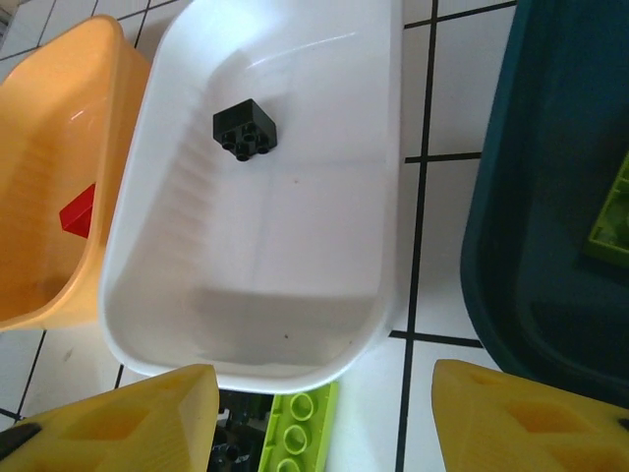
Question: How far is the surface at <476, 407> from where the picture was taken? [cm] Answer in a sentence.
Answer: The camera is separated from the surface at <476, 407> by 7 cm.

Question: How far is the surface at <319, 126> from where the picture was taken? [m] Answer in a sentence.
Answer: In this image, the depth of the surface at <319, 126> is roughly 0.26 m.

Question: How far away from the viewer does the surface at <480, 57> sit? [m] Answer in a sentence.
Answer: In this image, the depth of the surface at <480, 57> is roughly 0.23 m.

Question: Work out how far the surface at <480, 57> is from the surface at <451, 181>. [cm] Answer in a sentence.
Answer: The distance of the surface at <480, 57> from the surface at <451, 181> is about 8 cm.

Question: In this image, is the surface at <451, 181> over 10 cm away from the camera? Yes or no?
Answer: Yes

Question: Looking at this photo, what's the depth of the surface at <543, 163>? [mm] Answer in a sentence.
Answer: The z-distance from the camera to the surface at <543, 163> is 191 mm.

